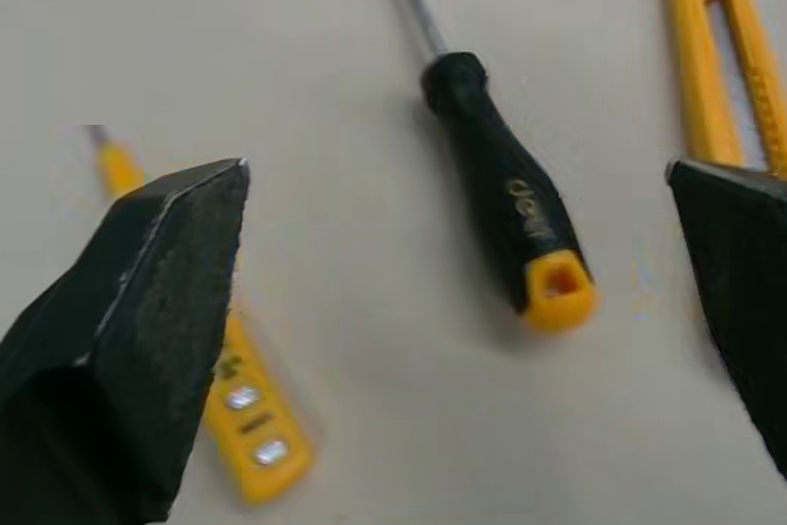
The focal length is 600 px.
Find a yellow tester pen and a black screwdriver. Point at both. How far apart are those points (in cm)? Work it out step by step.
Yellow tester pen: pixel (736, 99), depth: about 20.6 cm
Black screwdriver: pixel (533, 250), depth: about 16.8 cm
Gap in the image plane: about 9.0 cm
Depth gap = 20.6 - 16.8 = 3.8 cm
Total distance = sqrt(gap in the image plane^2 + depth gap^2) = sqrt(9.0^2 + 3.8^2) = 9.8 cm
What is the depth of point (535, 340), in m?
0.169
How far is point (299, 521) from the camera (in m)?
0.151
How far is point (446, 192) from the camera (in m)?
0.191
